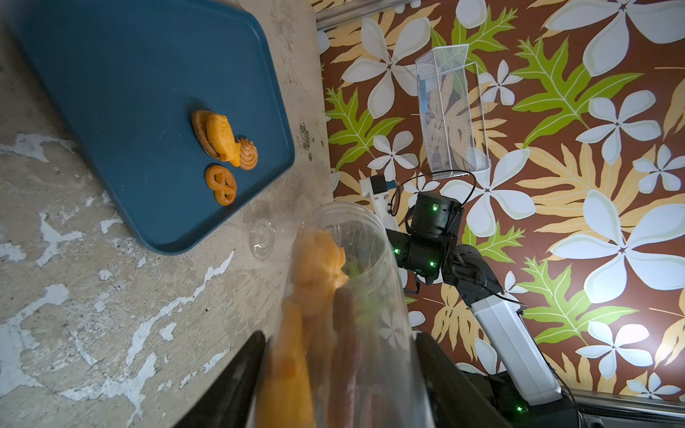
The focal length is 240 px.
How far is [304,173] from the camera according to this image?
0.530 meters

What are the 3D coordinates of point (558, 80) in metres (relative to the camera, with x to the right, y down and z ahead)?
(0.516, -0.291, 0.566)

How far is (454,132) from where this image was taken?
0.646m

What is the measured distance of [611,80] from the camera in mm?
537

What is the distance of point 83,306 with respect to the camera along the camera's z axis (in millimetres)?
173

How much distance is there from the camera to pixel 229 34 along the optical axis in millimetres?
322

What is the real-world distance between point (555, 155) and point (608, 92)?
0.509 ft

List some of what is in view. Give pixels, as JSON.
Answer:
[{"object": "clear jar", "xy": [374, 296]}]

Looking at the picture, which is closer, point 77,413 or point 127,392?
point 77,413

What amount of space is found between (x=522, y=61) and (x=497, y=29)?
0.098 m

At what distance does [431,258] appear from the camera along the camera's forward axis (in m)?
0.380

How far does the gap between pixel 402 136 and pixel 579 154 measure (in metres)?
0.414

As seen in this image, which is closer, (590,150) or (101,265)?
(101,265)

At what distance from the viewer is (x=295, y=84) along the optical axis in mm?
516

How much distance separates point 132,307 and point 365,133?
652mm

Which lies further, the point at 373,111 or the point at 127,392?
the point at 373,111

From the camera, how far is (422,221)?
376 millimetres

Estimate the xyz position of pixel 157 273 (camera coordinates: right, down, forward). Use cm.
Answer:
(-17.0, 5.3, 22.2)
